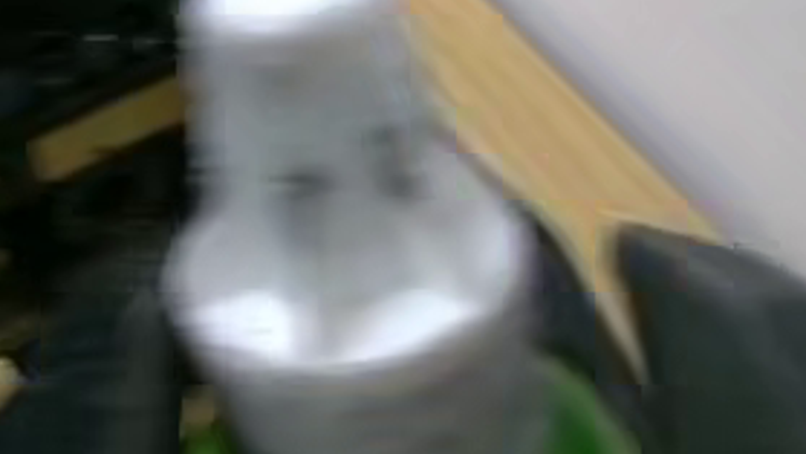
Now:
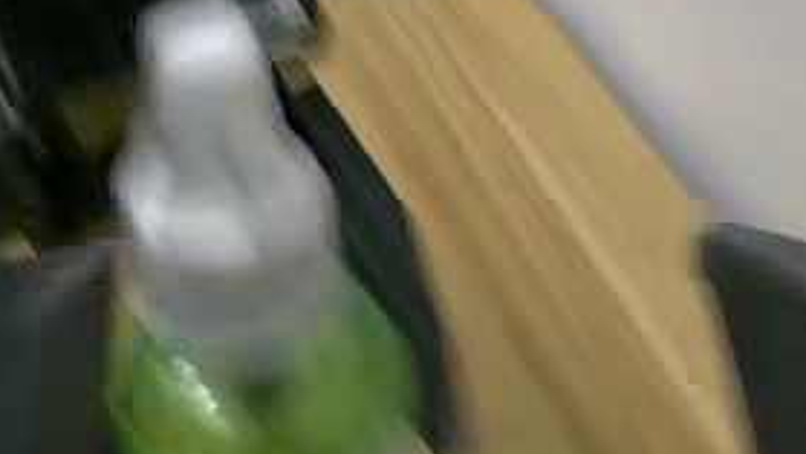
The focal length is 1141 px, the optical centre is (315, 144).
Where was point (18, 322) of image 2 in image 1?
on the gripper
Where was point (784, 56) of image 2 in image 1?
out of view
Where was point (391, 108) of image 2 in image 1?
hidden
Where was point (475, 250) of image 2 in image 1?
hidden
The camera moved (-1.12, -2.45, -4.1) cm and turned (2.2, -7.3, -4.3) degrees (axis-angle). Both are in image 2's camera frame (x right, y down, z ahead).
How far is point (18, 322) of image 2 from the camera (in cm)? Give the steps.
Same point in image 1: it moves with the camera, so can't triangulate
Estimated depth ≈ 8.3 cm
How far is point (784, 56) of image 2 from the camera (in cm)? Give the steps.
Same point in image 1: out of view, so can't triangulate
Estimated depth ≈ 44.5 cm
